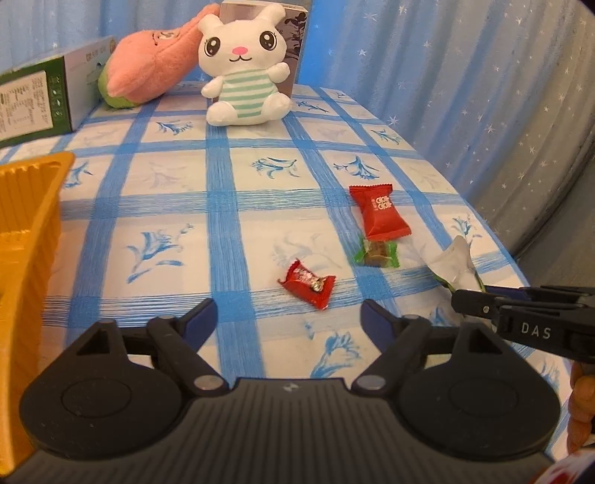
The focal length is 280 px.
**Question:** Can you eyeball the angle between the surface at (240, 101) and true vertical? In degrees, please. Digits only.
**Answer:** 21

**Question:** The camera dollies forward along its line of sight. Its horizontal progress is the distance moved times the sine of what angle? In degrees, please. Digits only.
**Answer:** 43

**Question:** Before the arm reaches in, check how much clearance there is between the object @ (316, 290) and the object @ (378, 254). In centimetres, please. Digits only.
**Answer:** 3.7

